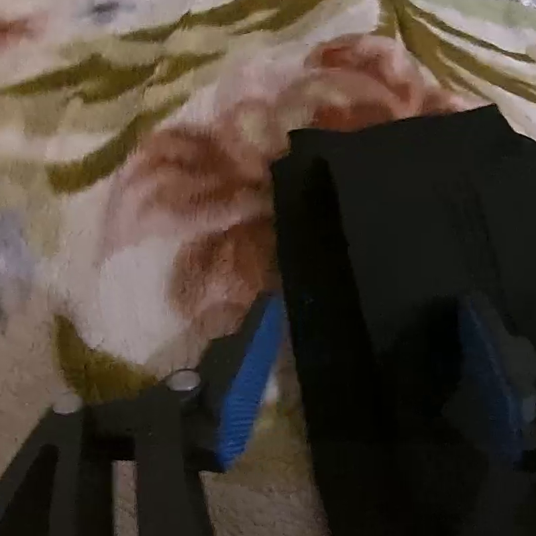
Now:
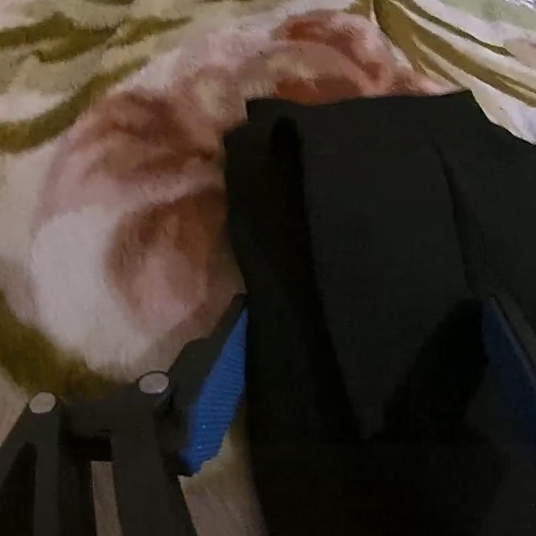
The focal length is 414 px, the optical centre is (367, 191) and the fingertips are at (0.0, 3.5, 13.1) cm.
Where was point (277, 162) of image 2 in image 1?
[312, 194]
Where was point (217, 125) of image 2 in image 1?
[261, 155]
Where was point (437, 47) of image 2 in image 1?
[462, 61]
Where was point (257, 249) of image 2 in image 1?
[310, 270]
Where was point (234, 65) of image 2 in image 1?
[271, 95]
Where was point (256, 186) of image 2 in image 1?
[300, 212]
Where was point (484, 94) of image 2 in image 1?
[509, 104]
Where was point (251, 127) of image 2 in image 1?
[292, 157]
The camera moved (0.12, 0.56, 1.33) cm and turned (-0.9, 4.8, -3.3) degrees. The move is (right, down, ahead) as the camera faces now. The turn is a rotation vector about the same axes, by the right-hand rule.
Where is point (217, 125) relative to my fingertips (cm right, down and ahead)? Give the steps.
In image 1: (261, 155)
Lens distortion: too large to triangulate
Estimated depth ~ 16.4 cm
Right of the camera ~ -6.3 cm
Down from the camera ~ -2.8 cm
From the fingertips = (right, down, depth) - fingertips = (-6.3, -2.8, 16.4) - (0.0, 3.5, 13.1) = (-6.3, -6.3, 3.3) cm
If I closed now, would that point be between the fingertips? no
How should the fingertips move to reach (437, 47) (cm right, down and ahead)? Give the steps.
In image 1: (462, 61)
Lens distortion: small
Without the rotation = (462, 61) rotated by (0.9, -4.8, 3.3) degrees = (434, 61)
Shift in y = 61 - 47 = 14 px
Pixels from centre = 61 - 191 = -130 px
Depth = (focal length * move down - pixels from centre * move ahead) / shift = (414 * 0.56 - (-130) * 1.33) / 14 = (231.84 - (-172.9)) / 14 = 404.74 / 14 = 28.9 cm
Right of the camera ~ 5.2 cm
Down from the camera ~ -10.6 cm
From the fingertips = (right, down, depth) - fingertips = (5.2, -10.6, 28.9) - (0.0, 3.5, 13.1) = (5.2, -14.1, 15.8) cm
If I closed now, would that point be between the fingertips? no
